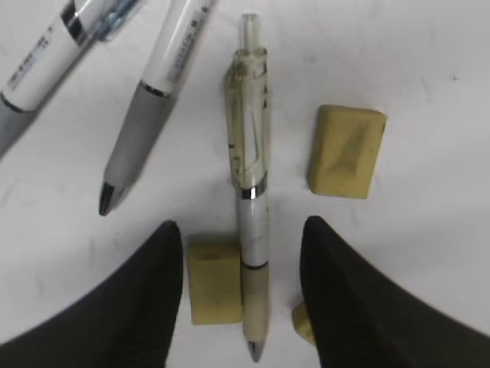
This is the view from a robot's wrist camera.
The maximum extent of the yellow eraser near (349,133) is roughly 32mm.
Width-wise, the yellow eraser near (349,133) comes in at 22mm.
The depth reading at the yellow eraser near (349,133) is 130mm.
